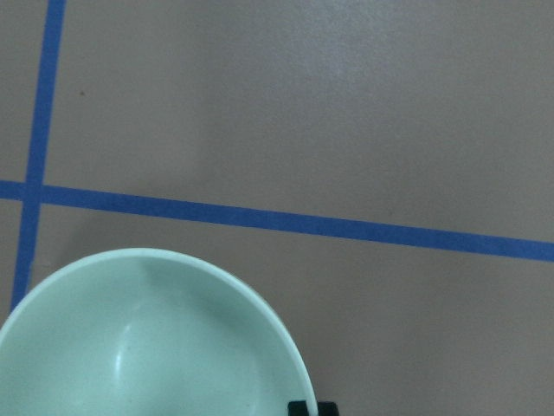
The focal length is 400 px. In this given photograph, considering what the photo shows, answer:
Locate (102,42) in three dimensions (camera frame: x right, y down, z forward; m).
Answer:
(-0.104, -0.098, 0.238)

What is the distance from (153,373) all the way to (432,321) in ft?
0.508

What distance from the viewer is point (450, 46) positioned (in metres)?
0.232

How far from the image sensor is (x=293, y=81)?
23.5cm

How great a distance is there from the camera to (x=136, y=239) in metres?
0.235

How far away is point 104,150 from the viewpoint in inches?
9.33

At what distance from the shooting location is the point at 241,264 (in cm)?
23.2

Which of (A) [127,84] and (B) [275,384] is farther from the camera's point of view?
(A) [127,84]

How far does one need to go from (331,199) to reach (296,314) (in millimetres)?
69

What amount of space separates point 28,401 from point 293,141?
185mm

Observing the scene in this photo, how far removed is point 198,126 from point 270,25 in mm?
73

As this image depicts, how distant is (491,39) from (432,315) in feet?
0.535

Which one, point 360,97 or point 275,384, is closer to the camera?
point 275,384

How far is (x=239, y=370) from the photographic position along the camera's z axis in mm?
202

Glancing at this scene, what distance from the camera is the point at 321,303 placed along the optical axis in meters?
0.230

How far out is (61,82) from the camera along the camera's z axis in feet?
0.783

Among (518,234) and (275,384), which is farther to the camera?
(518,234)

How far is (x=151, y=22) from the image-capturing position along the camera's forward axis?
23.8 centimetres

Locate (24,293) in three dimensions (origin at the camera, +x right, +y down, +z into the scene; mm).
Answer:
(-151, 52, 237)

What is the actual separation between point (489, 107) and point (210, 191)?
169 millimetres

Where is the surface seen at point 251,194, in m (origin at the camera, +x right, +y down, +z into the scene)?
(-0.015, -0.007, 0.233)
